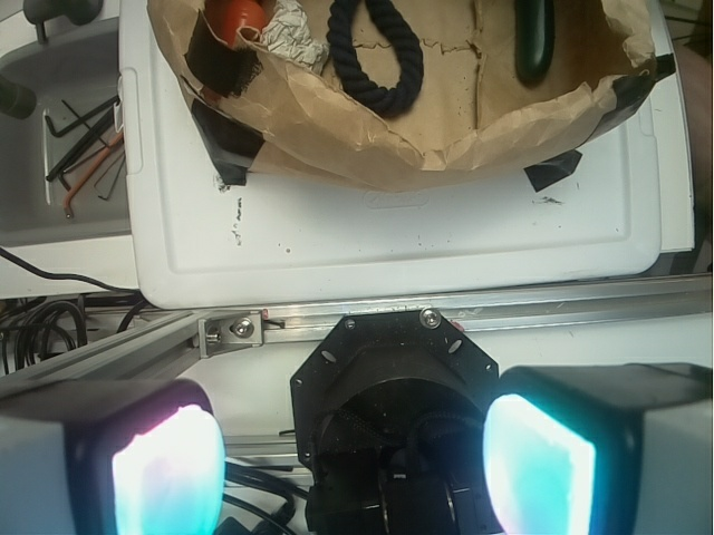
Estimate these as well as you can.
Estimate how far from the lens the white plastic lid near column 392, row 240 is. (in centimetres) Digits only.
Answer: 27
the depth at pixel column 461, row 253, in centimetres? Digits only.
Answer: 27
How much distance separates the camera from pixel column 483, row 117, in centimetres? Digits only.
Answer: 26
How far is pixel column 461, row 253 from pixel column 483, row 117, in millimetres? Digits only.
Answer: 100
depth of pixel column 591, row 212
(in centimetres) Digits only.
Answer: 26
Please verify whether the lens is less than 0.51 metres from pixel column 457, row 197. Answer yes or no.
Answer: yes
